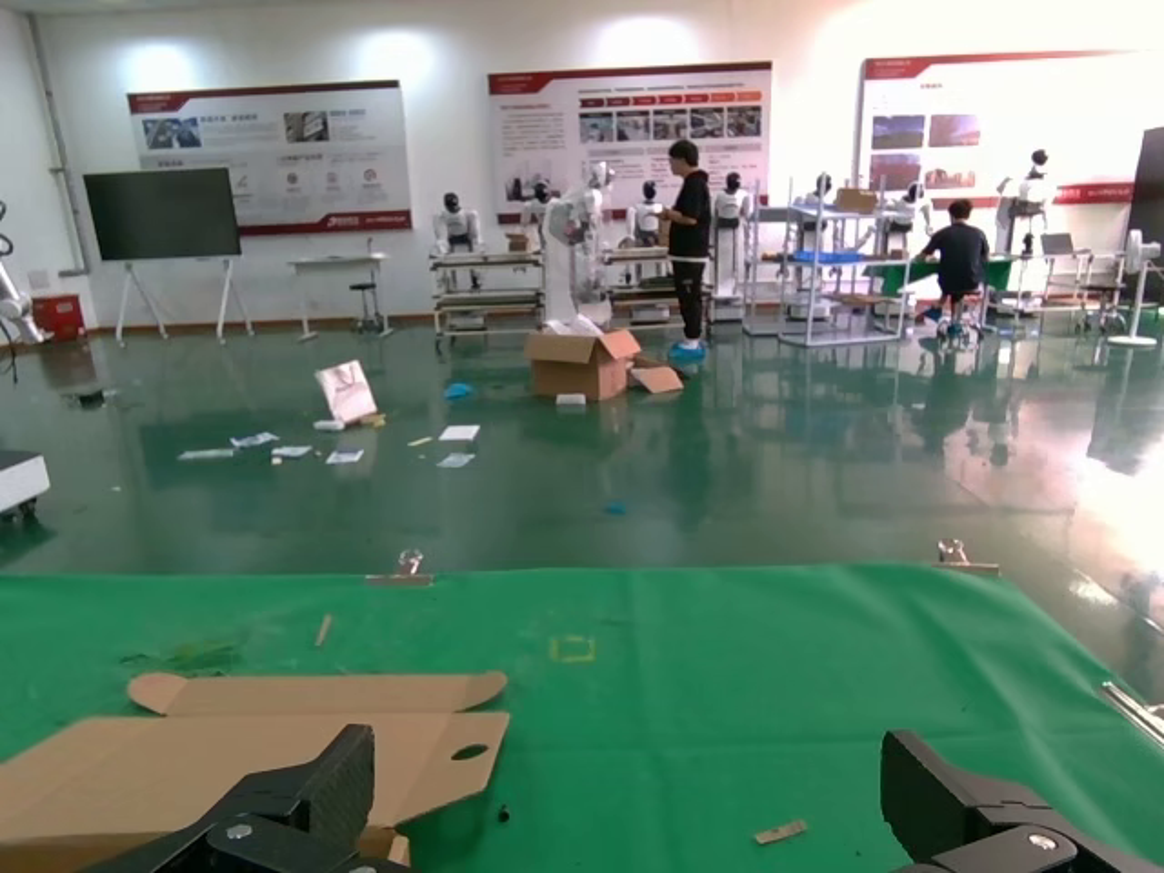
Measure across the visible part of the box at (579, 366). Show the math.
Actual size ≈ 56.5 cm
Edges: (532, 368), (626, 365)
Size in pixels = sqrt((626 - 532)^2 + (368 - 365)^2) = 94 px
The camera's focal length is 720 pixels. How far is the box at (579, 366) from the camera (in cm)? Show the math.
Depth = focal length * actual size / size in pixels = 720 * 56.5 / 94 = 432.8 cm
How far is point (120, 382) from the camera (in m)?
4.826
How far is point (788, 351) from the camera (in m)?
5.575
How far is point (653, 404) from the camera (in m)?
4.316
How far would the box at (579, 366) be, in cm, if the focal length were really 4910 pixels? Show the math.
Depth = focal length * actual size / size in pixels = 4910 * 56.5 / 94 = 2951.2 cm
